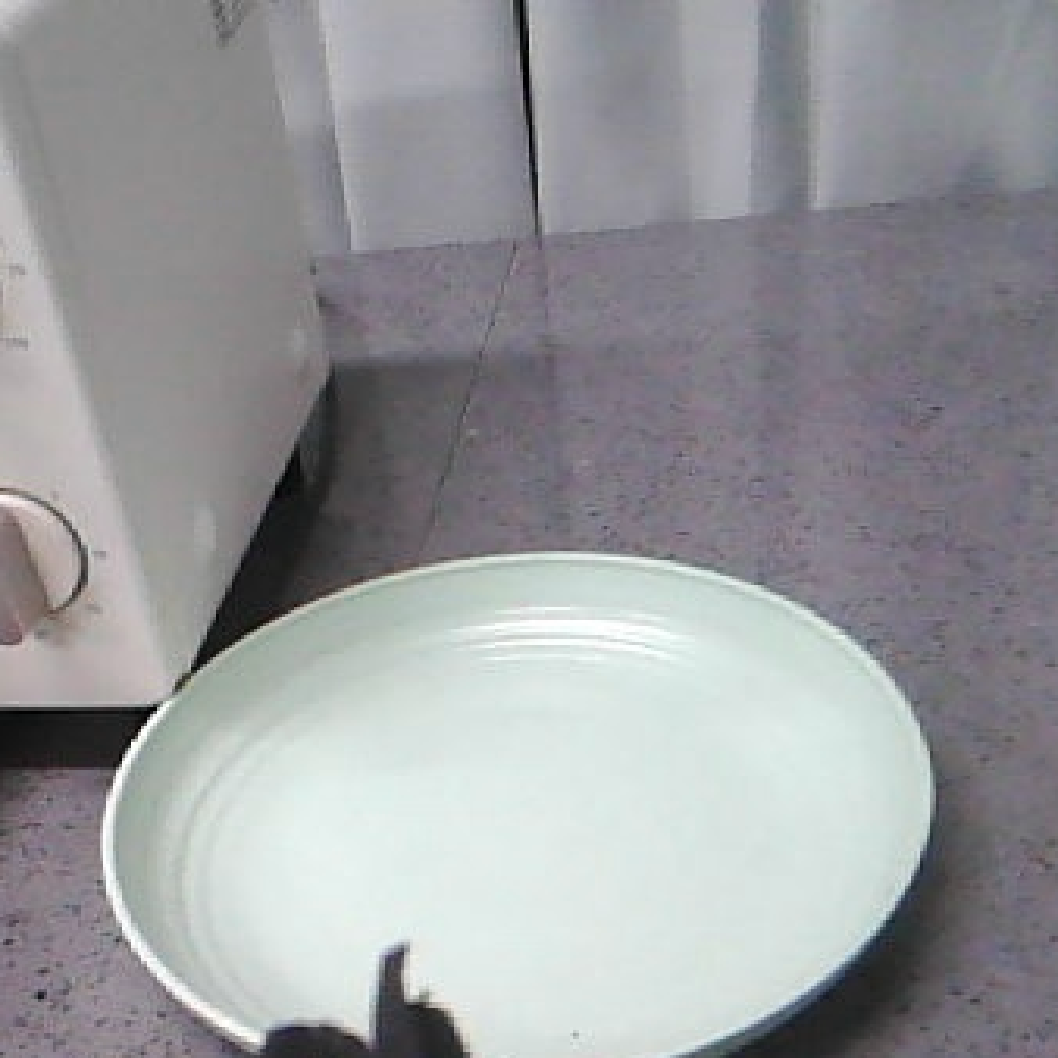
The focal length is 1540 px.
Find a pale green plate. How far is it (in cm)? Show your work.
Pixel: (530, 815)
Opposite edges: (142, 732), (898, 905)
Apparent size = √((898 - 142)² + (905 - 732)²) = 776 px
Actual size ≈ 19.1 cm
Depth = focal length · actual size / apparent size = 1540 · 19.1 / 776 = 37.9 cm
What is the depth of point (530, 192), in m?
0.714
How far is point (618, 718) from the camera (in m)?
0.415
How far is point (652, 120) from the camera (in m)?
0.684
